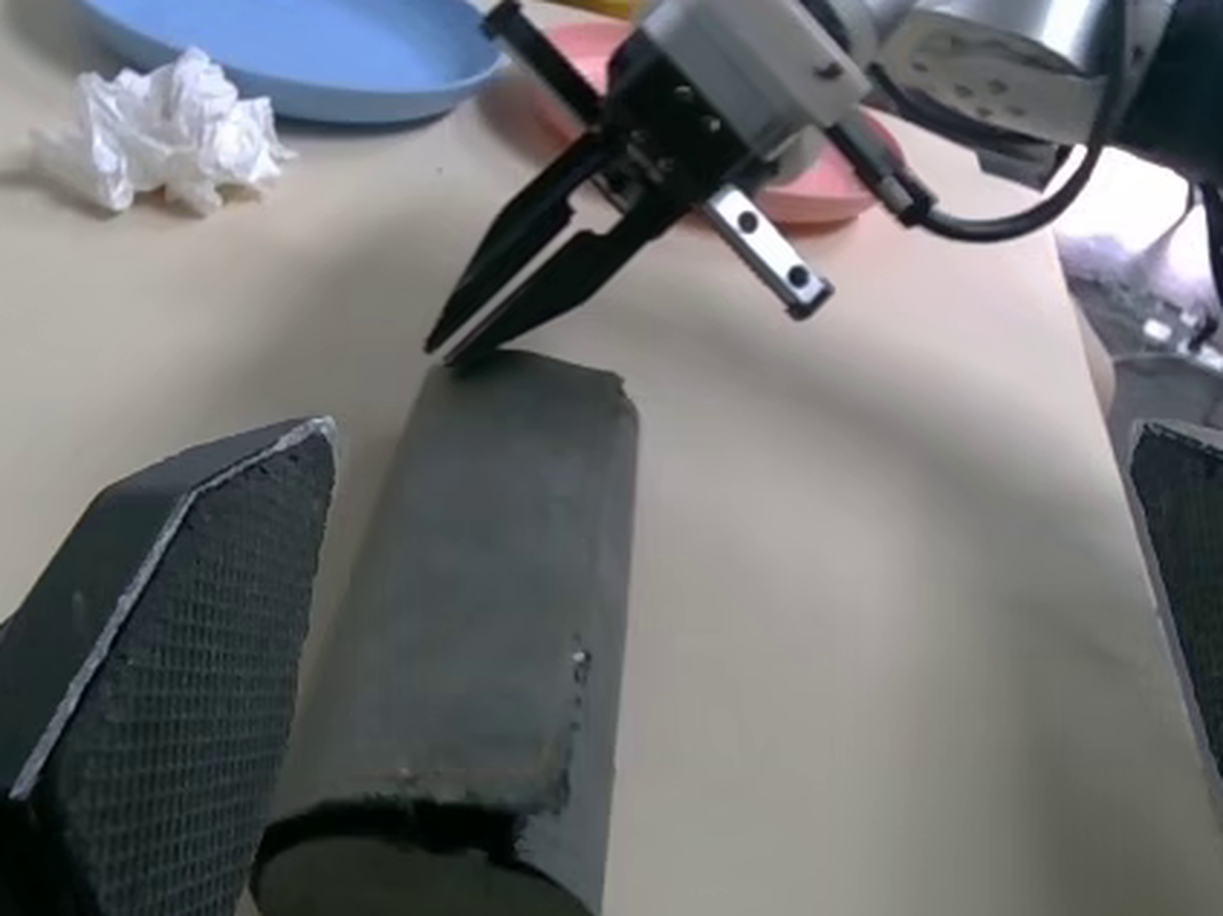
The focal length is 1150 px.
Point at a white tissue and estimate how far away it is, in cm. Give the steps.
Pixel: (174, 128)
Endpoints: (41, 171), (271, 115)
Apparent size = √((271 − 41)² + (171 − 115)²) = 237 px
Real size ≈ 8.0 cm
Depth = focal length × real size / apparent size = 1150 × 8.0 / 237 = 38.8 cm
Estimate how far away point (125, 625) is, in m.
0.065
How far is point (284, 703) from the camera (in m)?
0.089
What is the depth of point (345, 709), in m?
0.210
